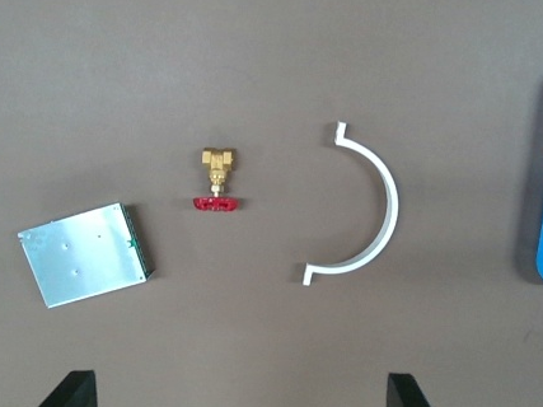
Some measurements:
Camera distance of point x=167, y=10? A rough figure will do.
From the lens, point x=167, y=10 is about 57 cm away.

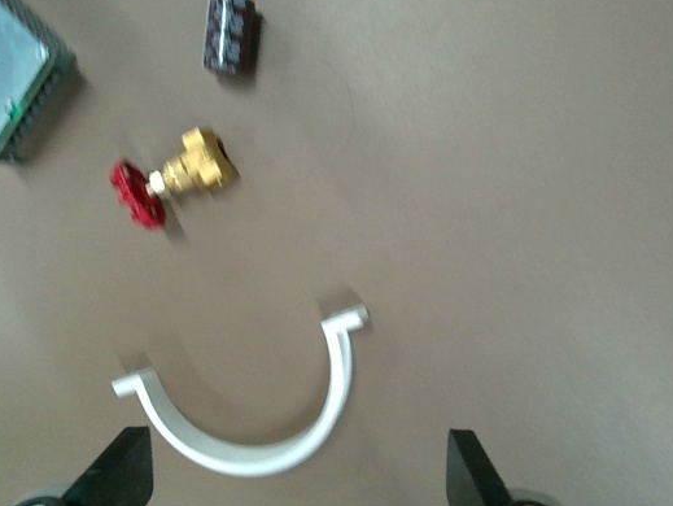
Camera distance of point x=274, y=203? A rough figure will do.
From the lens, point x=274, y=203 is about 35 cm away.

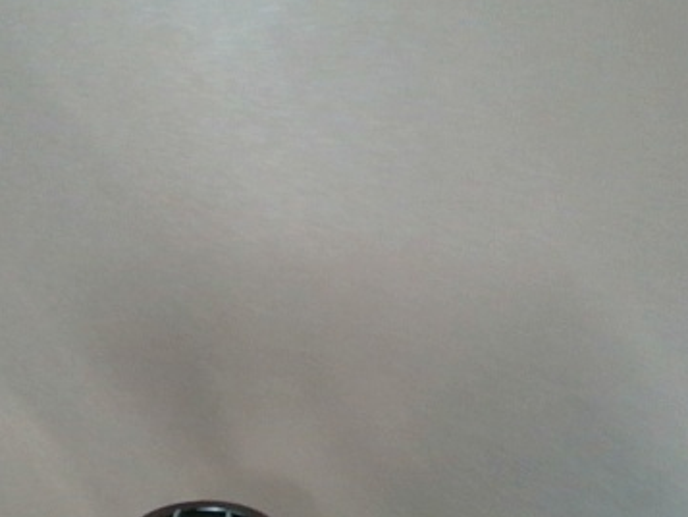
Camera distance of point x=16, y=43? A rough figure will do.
From the lens, point x=16, y=43 is about 20 cm away.

